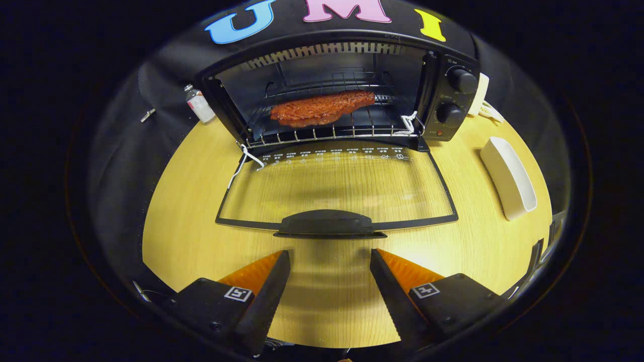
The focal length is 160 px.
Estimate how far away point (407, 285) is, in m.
0.076
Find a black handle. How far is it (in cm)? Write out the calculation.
Location: (329, 224)
Opposite edges: (280, 224), (373, 224)
Size in pixels = 373 - 280 = 93 px
Real size ≈ 10.9 cm
Depth = focal length * real size / size in pixels = 160 * 10.9 / 93 = 18.8 cm
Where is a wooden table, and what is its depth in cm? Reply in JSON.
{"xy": [191, 221], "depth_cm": 23.9}
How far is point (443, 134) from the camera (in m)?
0.181
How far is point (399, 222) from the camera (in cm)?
17.0
